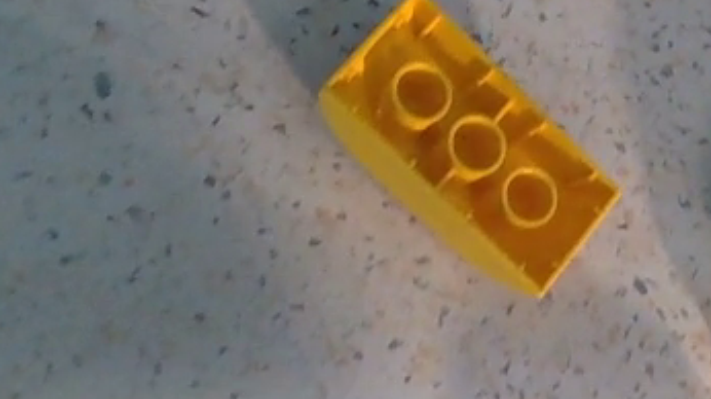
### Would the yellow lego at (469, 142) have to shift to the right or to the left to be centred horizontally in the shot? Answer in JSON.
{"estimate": "left"}

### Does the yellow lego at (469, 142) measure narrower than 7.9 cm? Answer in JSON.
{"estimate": true}

